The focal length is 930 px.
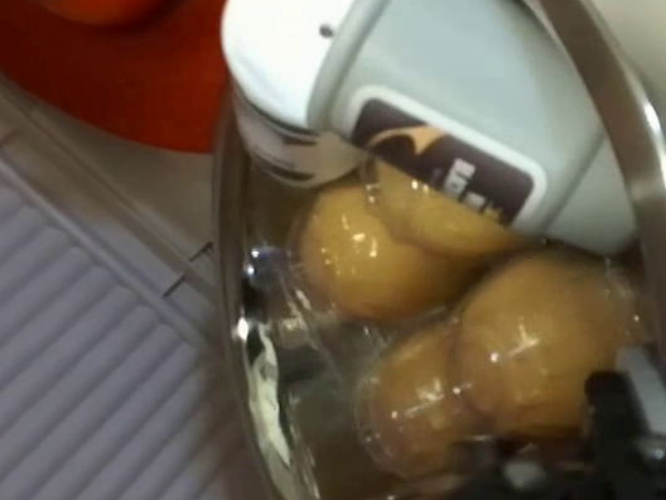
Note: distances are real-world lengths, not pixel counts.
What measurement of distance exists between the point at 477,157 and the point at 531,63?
2.1 cm

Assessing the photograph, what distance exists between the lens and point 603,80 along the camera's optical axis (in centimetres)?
15.9

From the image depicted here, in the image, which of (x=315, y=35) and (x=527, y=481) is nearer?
(x=527, y=481)

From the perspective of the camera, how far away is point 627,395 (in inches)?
5.72

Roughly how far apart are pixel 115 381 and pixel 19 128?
124mm

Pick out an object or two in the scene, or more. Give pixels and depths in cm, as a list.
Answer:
- silver bowl (655,171): 15.2 cm
- white cap (285,34): 19.3 cm

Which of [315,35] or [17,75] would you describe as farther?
[17,75]

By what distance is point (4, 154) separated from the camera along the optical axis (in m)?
0.456

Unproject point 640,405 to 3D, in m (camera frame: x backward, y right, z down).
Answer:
(-0.138, 0.048, 0.024)

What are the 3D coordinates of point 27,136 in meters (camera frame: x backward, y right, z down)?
(-0.461, -0.136, -0.050)

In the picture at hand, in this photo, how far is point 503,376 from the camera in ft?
0.650

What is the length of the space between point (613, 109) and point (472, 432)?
91 mm

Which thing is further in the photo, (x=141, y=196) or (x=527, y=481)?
(x=141, y=196)

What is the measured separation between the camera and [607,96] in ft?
0.520

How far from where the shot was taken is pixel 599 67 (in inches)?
6.28

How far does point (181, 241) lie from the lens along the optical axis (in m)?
0.467

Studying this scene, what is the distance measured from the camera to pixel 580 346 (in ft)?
0.623

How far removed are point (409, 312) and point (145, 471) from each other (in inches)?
9.06
